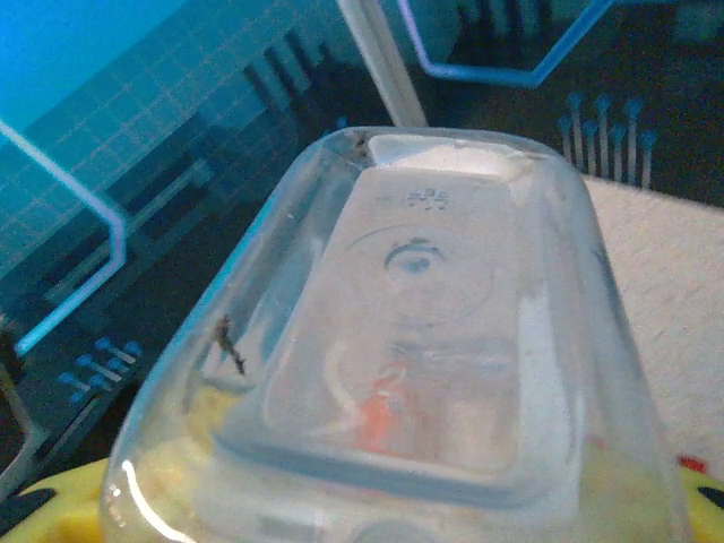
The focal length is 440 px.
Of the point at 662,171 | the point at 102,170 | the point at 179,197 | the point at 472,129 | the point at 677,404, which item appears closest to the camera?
the point at 677,404

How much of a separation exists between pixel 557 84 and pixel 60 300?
0.742 m

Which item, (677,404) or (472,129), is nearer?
(677,404)

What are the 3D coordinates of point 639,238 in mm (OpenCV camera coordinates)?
(340, -47, 540)

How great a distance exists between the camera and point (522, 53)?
56.7cm

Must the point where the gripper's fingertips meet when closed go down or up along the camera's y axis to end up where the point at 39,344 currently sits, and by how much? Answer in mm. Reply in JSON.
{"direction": "down", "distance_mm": 65}

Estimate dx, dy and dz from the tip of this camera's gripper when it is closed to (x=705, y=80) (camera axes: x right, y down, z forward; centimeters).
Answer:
(33.3, -22.6, 33.7)

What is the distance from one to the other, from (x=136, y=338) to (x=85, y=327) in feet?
0.257

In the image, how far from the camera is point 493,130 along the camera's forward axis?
2.352 feet

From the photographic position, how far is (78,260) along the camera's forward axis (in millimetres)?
625

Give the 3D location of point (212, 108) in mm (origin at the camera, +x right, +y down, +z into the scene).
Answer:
(-223, -248, 649)

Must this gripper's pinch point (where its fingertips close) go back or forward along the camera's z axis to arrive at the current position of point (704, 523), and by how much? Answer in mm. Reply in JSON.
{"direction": "back", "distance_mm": 39}

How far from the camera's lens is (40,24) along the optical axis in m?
0.505

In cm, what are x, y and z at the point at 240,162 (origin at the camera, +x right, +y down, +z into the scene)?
(-19.7, -18.2, 70.7)

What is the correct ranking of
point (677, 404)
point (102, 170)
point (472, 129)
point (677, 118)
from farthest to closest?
point (472, 129) > point (102, 170) > point (677, 118) > point (677, 404)

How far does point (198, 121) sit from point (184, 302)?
29.6 centimetres

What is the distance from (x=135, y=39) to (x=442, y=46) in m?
0.427

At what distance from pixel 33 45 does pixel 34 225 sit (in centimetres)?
21.8

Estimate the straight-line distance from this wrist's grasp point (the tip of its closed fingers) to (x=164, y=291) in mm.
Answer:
704

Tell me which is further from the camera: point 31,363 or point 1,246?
point 31,363

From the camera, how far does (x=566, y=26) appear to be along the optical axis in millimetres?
494

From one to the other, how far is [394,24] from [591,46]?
33.3 cm

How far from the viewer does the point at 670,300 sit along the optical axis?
18.87 inches

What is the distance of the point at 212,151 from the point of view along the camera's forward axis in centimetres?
67.5

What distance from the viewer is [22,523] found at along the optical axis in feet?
0.183

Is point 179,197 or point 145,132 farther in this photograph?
point 179,197

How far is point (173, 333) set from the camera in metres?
0.756
